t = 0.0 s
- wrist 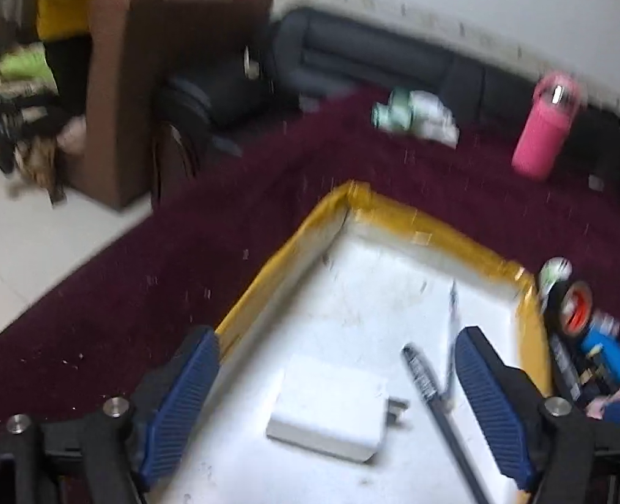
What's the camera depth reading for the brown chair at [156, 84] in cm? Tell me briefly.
I'd say 124.8cm.

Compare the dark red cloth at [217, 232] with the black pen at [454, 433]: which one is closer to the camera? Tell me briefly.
The black pen is the nearer one.

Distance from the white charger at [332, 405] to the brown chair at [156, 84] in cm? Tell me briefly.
141.6cm

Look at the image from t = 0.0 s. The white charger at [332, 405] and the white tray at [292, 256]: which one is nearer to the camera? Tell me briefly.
The white charger is closer.

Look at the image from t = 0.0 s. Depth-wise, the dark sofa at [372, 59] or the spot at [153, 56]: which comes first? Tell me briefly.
Should be the spot at [153, 56].

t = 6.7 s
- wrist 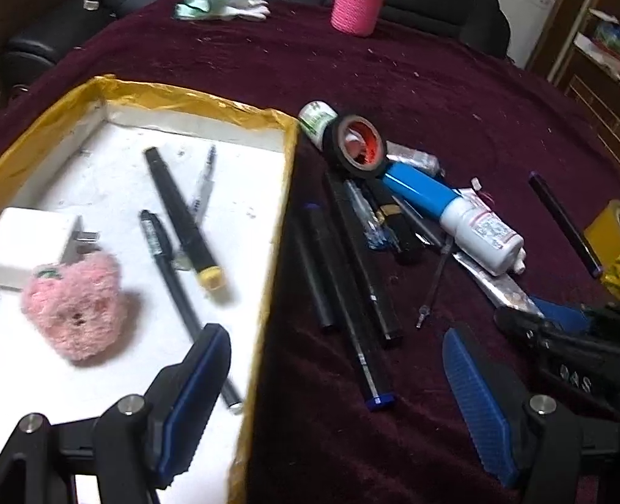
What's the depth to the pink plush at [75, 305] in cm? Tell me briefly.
Somewhere near 15.8cm.

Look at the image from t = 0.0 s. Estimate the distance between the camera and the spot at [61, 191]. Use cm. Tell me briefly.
Depth: 141.3cm.

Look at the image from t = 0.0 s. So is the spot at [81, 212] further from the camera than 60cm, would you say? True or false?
true

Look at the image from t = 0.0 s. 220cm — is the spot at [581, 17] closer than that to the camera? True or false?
true

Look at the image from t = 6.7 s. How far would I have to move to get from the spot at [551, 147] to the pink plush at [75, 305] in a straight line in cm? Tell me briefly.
That's roughly 60.0cm.

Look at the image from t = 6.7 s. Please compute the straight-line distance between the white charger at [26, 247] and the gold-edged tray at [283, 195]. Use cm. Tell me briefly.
Approximately 15.9cm.

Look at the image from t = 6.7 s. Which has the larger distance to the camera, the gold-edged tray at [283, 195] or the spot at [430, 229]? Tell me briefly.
The spot at [430, 229] is more distant.

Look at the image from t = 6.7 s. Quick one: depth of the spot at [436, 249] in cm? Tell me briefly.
About 27.7cm from the camera.

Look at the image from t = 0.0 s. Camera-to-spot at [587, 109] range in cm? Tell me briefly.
The spot at [587, 109] sits about 129.6cm away.

